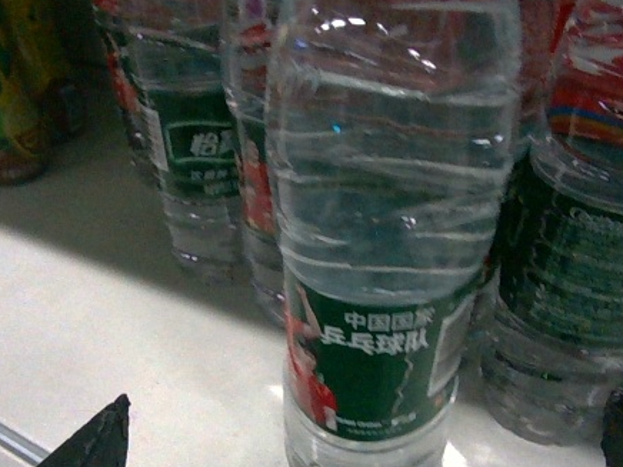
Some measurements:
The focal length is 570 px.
What's the z-distance of the point at [72, 292] from the camera? 0.33m
What depth would a depth sensor at the camera report for the point at [433, 174]? 0.13m
Depth to the point at [532, 257], please. 0.20m
